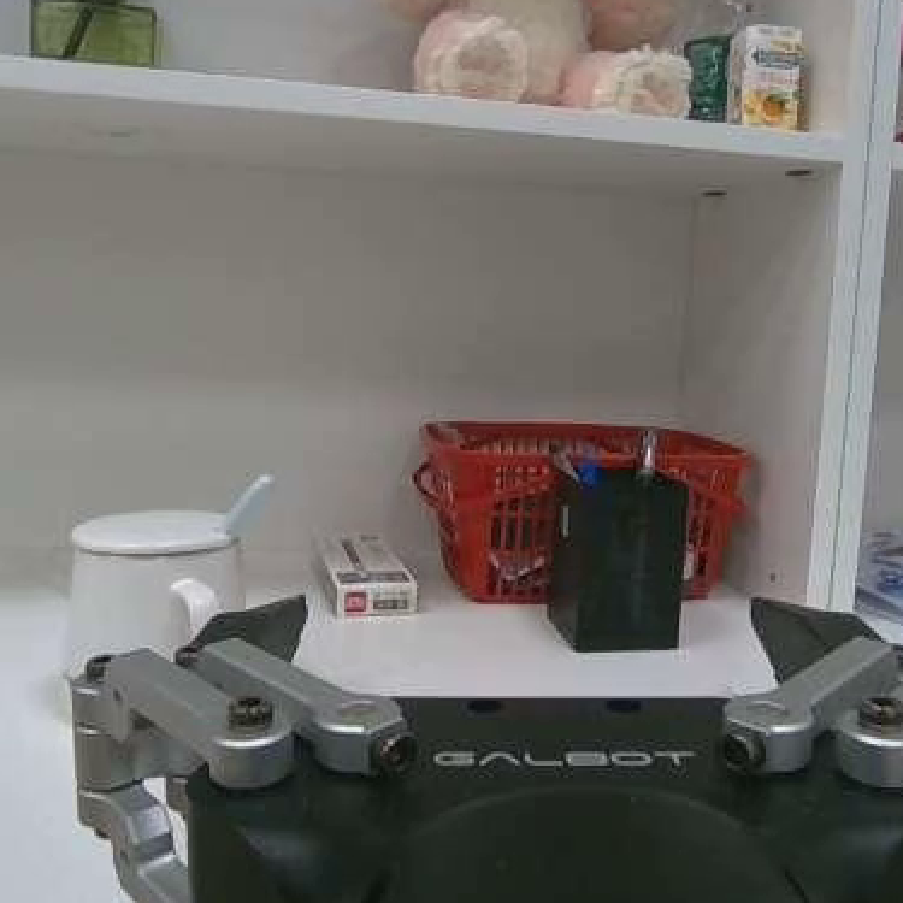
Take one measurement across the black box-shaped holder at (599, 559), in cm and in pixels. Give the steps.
Physical size ~ 8.4 cm
Endpoints: (554, 557), (681, 565)
Size in the image = sqrt((681 - 554)**2 + (565 - 557)**2) = 127 px
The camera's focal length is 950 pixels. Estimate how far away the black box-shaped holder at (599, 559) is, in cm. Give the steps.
Distance = focal length * physical size / size in the image = 950 * 8.4 / 127 = 62.8 cm
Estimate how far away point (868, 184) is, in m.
0.643
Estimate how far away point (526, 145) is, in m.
0.628
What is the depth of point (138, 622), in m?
0.450
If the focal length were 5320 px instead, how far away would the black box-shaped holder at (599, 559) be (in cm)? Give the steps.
Distance = focal length * physical size / size in the image = 5320 * 8.4 / 127 = 351.9 cm
